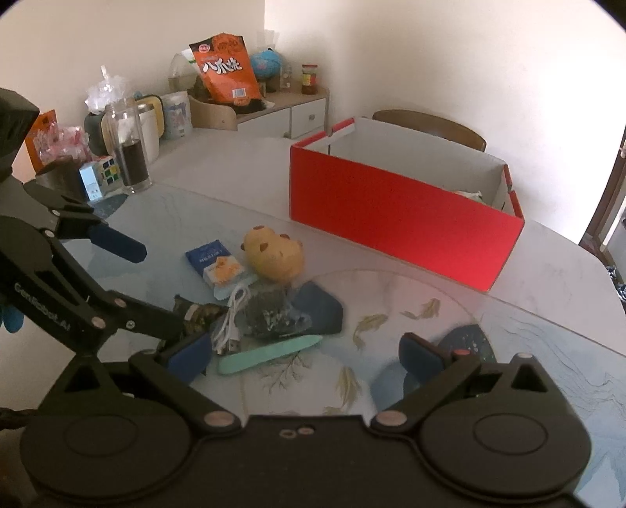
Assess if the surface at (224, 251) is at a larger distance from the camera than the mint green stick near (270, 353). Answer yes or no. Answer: yes
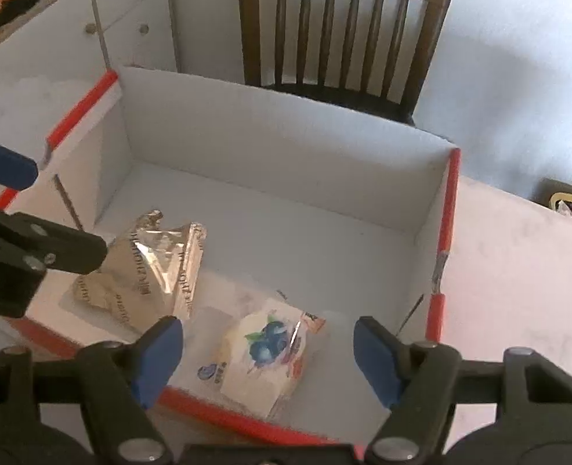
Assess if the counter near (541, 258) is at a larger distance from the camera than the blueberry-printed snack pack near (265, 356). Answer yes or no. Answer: yes
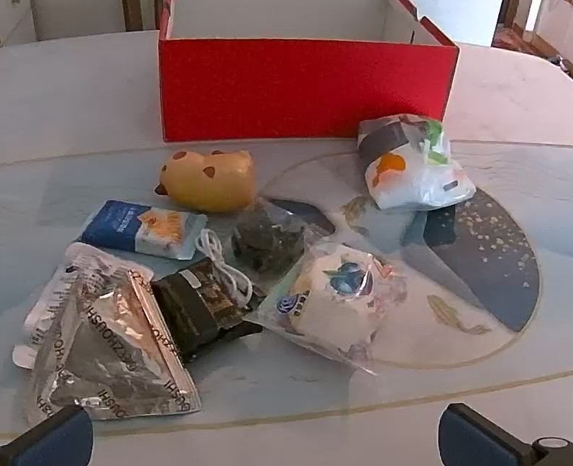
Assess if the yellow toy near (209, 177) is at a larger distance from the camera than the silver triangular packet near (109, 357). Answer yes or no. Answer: yes
